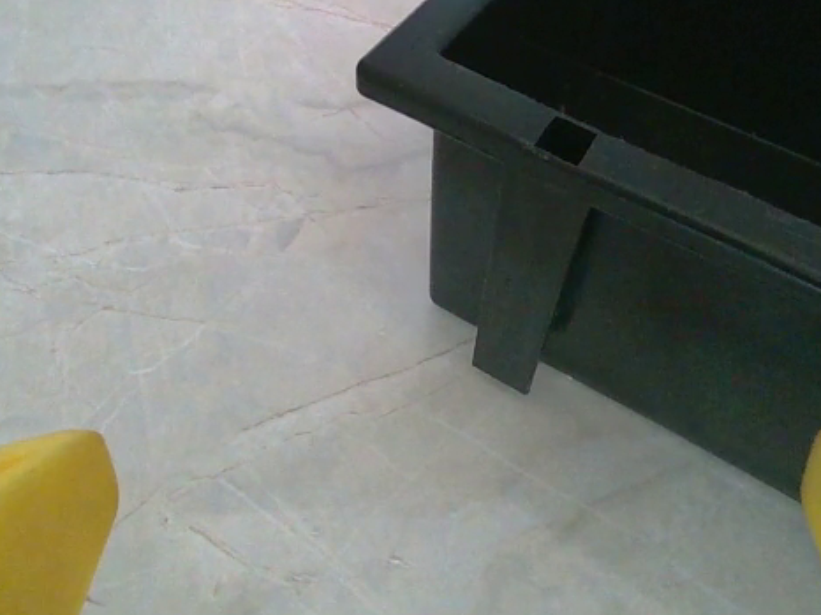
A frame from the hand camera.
From the wrist cam's point of view, where is the black bin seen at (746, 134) relative to the gripper's aim, horizontally and vertically?
a) right 0.087 m and up 0.001 m
b) left 0.087 m and up 0.001 m
Answer: a
Tell me how much farther the gripper must advance to line up with the black bin.
a) 0.126 m
b) 0.208 m
Answer: a
